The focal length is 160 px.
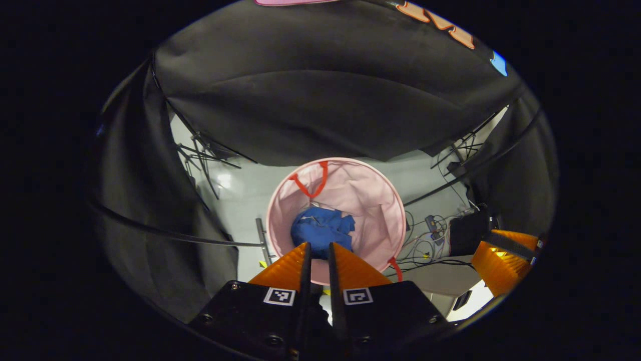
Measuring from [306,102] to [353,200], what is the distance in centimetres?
44.7

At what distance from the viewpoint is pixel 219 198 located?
0.885 m

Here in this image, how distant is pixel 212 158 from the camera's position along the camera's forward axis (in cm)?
73.9

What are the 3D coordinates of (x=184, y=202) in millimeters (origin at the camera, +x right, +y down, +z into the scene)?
(-625, 100, 530)

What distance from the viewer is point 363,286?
7.6 cm

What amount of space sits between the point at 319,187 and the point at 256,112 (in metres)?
0.360

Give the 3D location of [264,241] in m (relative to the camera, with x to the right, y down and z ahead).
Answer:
(-0.302, 0.353, 0.764)

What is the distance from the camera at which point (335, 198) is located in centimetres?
63.8

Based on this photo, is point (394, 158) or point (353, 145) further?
point (394, 158)

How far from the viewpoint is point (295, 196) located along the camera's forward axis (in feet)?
1.639

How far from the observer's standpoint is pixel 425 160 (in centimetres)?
102.2

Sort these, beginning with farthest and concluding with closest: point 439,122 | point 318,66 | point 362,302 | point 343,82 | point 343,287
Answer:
1. point 439,122
2. point 343,82
3. point 318,66
4. point 343,287
5. point 362,302

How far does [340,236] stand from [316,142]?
48.0 centimetres

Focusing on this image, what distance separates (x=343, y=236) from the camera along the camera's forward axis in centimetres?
65.0

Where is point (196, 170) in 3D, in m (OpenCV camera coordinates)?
(-0.948, -0.115, 0.941)

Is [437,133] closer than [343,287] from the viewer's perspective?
No

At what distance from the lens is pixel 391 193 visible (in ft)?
1.384

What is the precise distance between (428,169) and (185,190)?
1508 mm

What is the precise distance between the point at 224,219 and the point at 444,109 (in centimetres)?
128.2

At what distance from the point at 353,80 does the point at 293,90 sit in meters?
0.178

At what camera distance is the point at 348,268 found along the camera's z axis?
0.323ft

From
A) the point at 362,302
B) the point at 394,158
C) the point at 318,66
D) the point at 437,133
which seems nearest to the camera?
the point at 362,302

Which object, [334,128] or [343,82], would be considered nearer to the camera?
[343,82]
